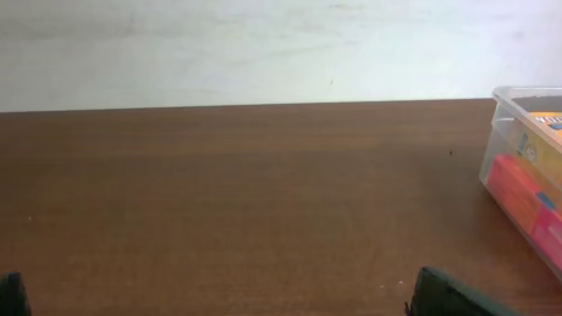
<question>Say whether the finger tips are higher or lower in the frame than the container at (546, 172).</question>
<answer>lower</answer>
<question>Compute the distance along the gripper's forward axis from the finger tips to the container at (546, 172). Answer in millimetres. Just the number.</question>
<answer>214</answer>
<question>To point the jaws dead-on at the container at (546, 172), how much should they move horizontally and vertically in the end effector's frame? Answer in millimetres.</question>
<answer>right by 268, down by 87</answer>
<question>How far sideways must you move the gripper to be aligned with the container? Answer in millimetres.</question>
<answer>right by 268</answer>
